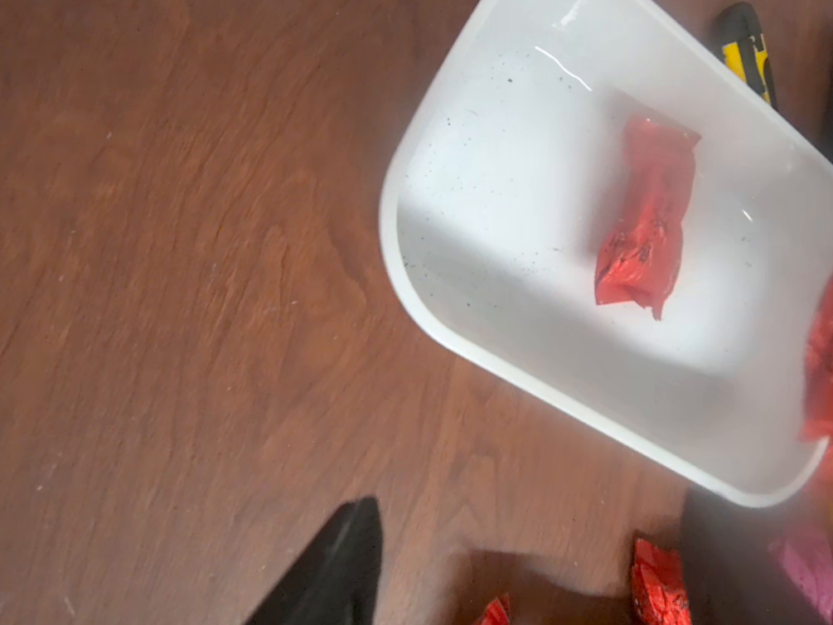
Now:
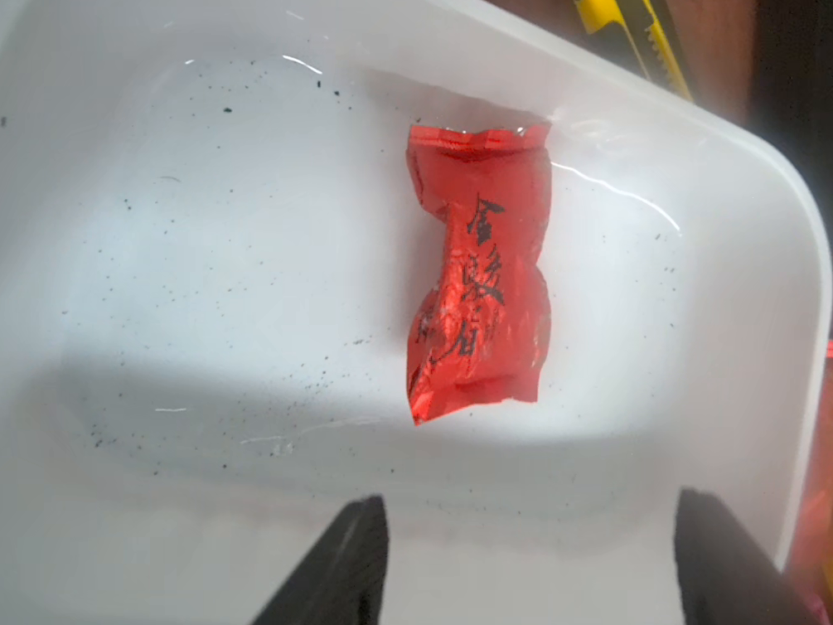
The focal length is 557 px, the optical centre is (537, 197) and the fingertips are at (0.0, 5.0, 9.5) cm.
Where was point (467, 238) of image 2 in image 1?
[659, 186]
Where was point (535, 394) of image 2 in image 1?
[659, 315]
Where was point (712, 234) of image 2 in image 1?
[786, 245]
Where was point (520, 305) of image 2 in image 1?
[668, 246]
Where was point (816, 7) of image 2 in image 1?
out of view
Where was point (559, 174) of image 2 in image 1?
[696, 173]
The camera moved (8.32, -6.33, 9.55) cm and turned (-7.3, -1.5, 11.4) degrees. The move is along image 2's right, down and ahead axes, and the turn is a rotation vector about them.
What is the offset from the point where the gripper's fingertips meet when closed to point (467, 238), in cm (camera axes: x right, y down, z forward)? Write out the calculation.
Match in image 1: (659, 186)
Lens distortion: small
Without the rotation = (659, 186) rotated by (7.3, 1.5, -11.4) degrees = (664, 89)
Disparity in x = 664 − 467 = 197 px
Pixels from centre = 664 − 537 = 127 px
Depth = (focal length × move right − pixels from centre × move ahead) ÷ disparity = (557 × 8.32 − 127 × 9.55) ÷ 197 = (4634.24 − 1212.85) ÷ 197 = 3421.39 ÷ 197 = 17.4 cm
Right of the camera = (x − centre x) × depth ÷ focal length = (467 − 537) × 17.4 ÷ 557 = -2.2 cm
Down from the camera = (y − centre y) × depth ÷ focal length = (238 − 197) × 17.4 ÷ 557 = 1.3 cm
Offset = (right, down, depth) − fingertips = (-2.2, 1.3, 17.4) − (0.0, 5.0, 9.5) = (-2.2, -3.7, 7.9) cm
Between the fingers? no
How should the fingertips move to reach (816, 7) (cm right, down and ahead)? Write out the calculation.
Match in image 1: out of view, so can't triangulate
Depth by eye ≈ 23.7 cm
Right of the camera ≈ 11.9 cm
Down from the camera ≈ -7.6 cm
Offset = (right, down, depth) − fingertips = (11.9, -7.6, 23.7) − (0.0, 5.0, 9.5) = (11.9, -12.6, 14.2) cm
Between the fingers? no
